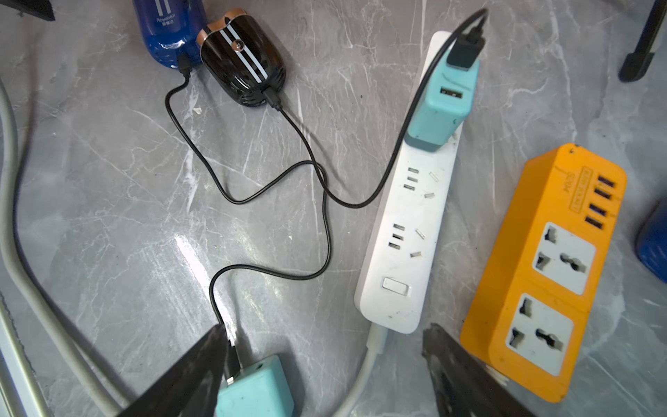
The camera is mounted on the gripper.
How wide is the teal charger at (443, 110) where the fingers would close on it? 1.1 inches.
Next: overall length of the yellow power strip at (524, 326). 6.2 inches.
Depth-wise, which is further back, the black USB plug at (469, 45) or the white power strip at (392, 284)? The white power strip.
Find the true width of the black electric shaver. 2.1 inches.
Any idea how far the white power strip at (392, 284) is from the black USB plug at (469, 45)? 5.3 inches.
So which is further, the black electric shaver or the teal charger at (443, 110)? The black electric shaver.
